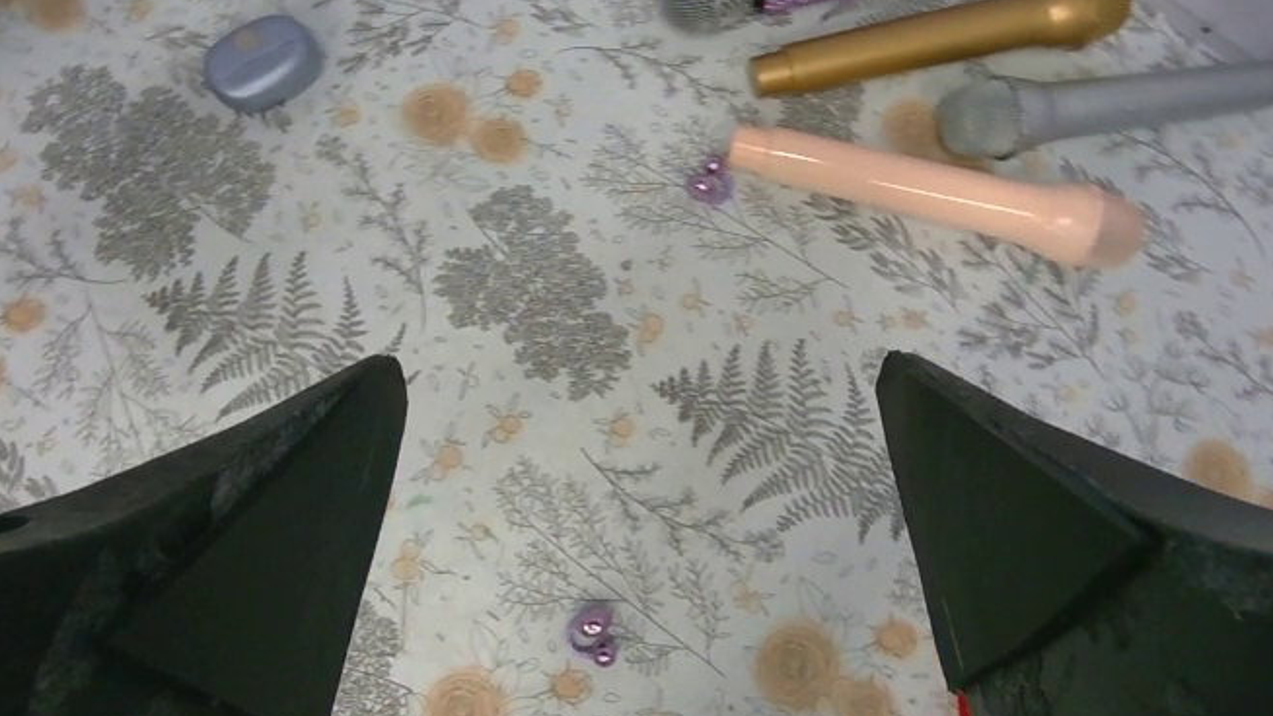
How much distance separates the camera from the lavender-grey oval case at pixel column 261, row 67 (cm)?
47.5 cm.
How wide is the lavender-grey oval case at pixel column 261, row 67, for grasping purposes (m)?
0.064 m.
